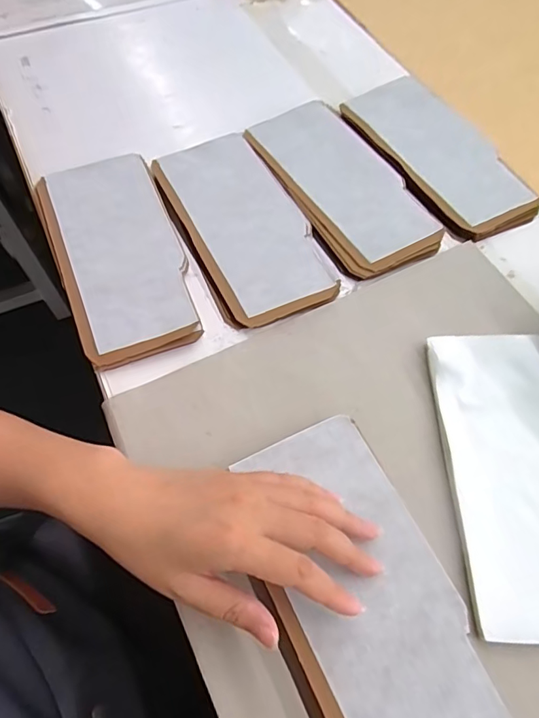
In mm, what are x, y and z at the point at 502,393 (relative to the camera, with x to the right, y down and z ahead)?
(178, 26, 373)

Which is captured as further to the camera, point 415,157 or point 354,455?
point 415,157

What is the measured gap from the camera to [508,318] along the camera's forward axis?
421 millimetres

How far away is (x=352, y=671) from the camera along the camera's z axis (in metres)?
0.28

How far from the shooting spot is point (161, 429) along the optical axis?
369 millimetres

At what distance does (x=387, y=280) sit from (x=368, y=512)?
0.21 meters

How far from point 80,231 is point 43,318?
0.82 m

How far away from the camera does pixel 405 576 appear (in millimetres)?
308

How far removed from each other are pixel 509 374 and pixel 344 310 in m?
0.14

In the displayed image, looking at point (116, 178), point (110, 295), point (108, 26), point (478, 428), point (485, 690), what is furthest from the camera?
point (108, 26)

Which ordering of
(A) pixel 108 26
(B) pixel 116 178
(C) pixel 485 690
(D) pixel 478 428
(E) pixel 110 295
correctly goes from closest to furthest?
(C) pixel 485 690 → (D) pixel 478 428 → (E) pixel 110 295 → (B) pixel 116 178 → (A) pixel 108 26

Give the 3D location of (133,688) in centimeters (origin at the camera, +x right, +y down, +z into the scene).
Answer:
(-10.3, 24.9, 36.9)

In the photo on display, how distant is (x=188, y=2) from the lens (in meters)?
0.65

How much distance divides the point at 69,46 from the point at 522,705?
798mm

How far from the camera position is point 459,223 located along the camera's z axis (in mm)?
463

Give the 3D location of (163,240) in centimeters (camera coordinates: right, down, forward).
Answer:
(-9.7, -10.8, 44.4)

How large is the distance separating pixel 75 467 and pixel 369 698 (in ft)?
0.72

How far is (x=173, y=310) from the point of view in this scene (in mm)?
404

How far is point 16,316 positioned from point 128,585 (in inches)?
35.02

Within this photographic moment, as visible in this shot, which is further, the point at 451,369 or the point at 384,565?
the point at 451,369

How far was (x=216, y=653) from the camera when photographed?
299 millimetres

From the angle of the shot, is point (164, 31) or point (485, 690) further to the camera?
point (164, 31)

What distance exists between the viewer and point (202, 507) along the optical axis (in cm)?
27.6
